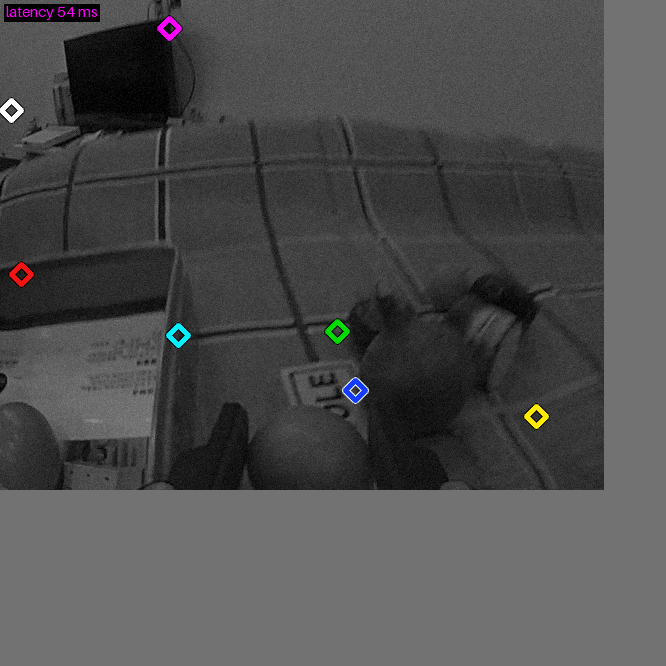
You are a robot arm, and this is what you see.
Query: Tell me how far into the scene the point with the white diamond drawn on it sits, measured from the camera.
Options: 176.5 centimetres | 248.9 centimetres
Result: 248.9 centimetres
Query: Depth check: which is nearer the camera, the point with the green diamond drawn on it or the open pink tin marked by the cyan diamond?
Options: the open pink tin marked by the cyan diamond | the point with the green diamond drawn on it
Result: the open pink tin marked by the cyan diamond
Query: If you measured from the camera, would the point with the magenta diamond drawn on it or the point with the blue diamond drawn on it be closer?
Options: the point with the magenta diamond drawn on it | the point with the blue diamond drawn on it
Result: the point with the blue diamond drawn on it
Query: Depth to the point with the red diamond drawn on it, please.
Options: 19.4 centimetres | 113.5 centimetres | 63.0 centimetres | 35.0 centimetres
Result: 19.4 centimetres
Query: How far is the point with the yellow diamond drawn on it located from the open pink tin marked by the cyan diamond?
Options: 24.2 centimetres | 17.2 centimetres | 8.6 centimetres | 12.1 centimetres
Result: 17.2 centimetres
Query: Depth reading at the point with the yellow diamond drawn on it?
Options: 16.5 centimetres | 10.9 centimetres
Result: 16.5 centimetres
